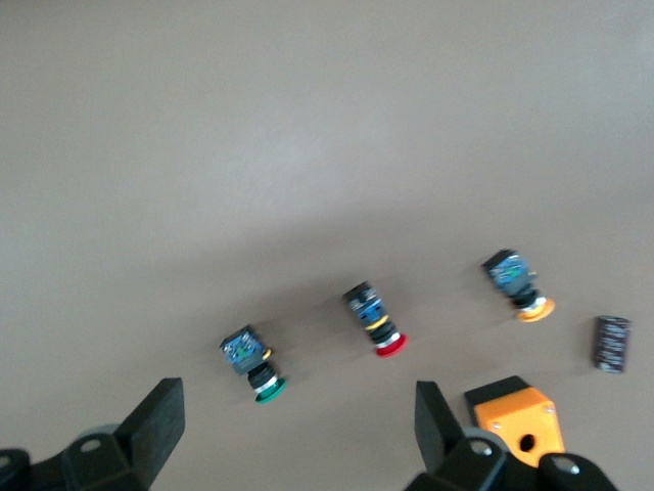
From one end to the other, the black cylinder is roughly 66 mm.
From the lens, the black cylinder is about 456 mm away.
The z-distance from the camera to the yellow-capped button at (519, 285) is 434 mm.
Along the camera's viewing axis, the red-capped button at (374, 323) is 415 mm out.
